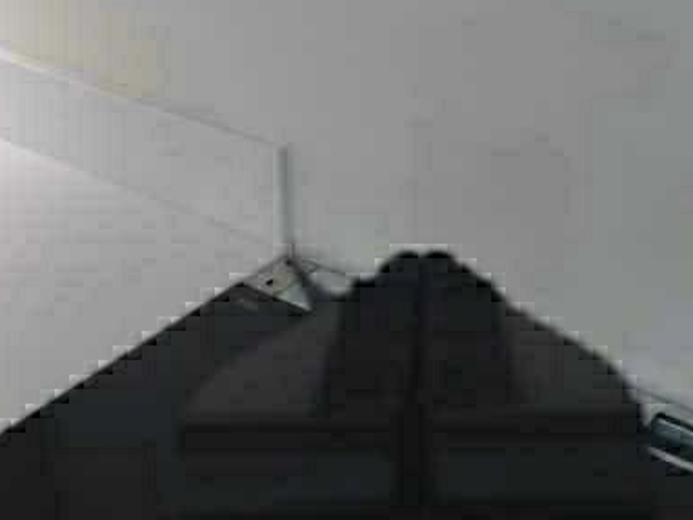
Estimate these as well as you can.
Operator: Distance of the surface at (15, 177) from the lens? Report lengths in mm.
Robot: 1227
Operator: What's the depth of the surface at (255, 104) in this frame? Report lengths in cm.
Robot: 101.8
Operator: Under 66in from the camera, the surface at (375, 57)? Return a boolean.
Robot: true
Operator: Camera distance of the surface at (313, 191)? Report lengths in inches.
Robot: 40.0
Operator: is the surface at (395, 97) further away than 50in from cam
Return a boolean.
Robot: false
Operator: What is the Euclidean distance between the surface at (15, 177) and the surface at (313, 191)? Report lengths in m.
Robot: 0.375
